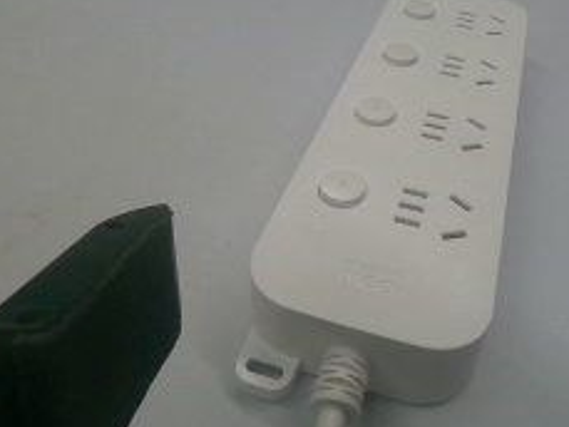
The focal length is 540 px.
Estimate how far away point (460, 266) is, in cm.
15.0
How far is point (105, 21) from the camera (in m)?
0.289
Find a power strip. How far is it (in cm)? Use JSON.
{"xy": [378, 247], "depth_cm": 15.3}
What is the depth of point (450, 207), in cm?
16.5
